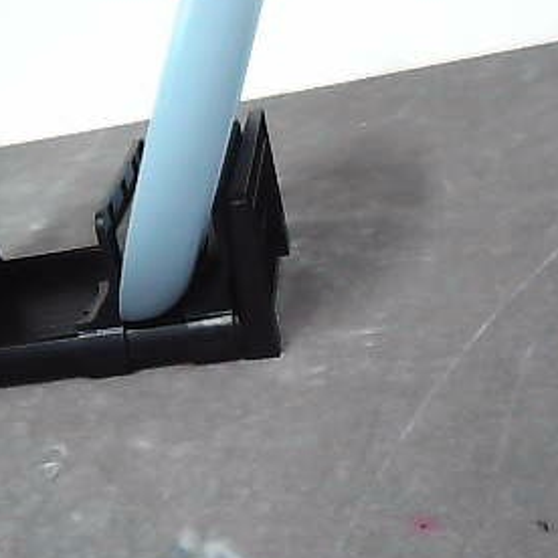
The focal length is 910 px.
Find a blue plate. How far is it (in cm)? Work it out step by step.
Location: (203, 75)
Endpoints: (157, 103), (231, 121)
Size in pixels = sqrt((231 - 157)^2 + (121 - 103)^2) = 76 px
Actual size ≈ 2.9 cm
Depth = focal length * actual size / size in pixels = 910 * 2.9 / 76 = 34.7 cm
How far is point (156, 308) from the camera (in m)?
0.407
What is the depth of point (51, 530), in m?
0.347
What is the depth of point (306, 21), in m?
0.715
